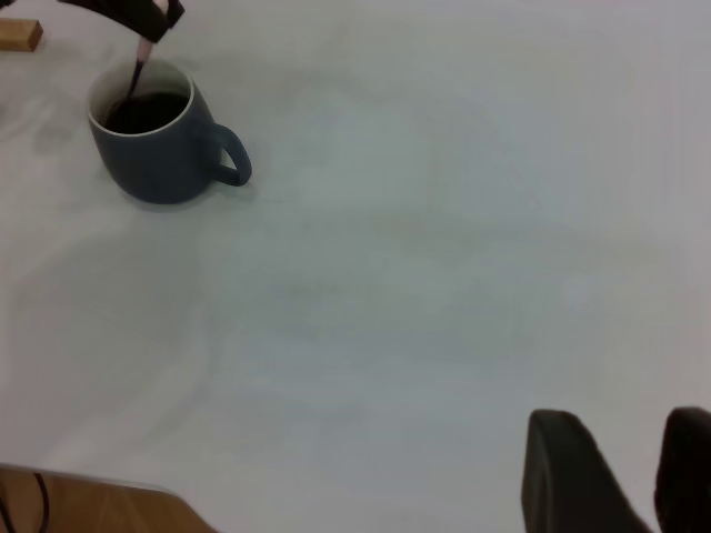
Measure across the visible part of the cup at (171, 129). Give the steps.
Real size ≈ 9.8 cm
Edge pixels: (104, 163), (209, 111)
Size in the image = √((209 − 104)² + (163 − 111)²) = 117 px
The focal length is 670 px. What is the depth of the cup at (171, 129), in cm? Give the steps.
Distance = focal length × real size / size in the image = 670 × 9.8 / 117 = 56.1 cm
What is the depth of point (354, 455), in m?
0.476
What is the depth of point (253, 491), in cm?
46.3
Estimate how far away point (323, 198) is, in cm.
59.0
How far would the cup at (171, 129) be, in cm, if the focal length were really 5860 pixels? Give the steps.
Distance = focal length × real size / size in the image = 5860 × 9.8 / 117 = 490.8 cm
